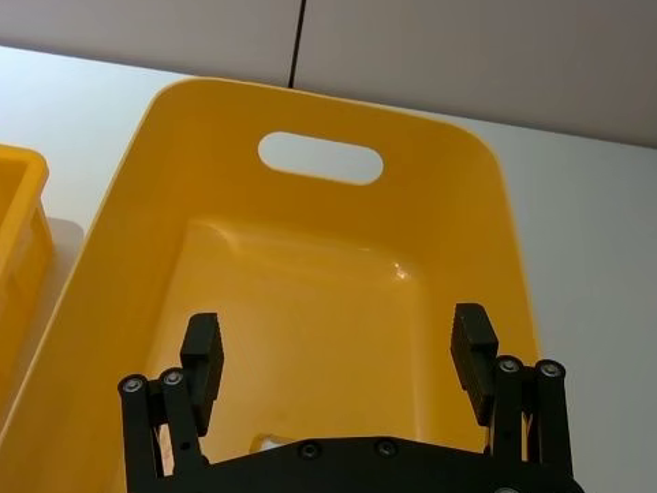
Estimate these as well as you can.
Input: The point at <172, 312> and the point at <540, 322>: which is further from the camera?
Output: the point at <540, 322>
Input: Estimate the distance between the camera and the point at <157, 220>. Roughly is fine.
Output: 32 cm
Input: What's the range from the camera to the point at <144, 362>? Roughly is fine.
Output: 30 cm
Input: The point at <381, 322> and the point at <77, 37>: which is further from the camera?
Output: the point at <77, 37>
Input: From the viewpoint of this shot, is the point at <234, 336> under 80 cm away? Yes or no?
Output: yes
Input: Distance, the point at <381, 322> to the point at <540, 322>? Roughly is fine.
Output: 12 cm
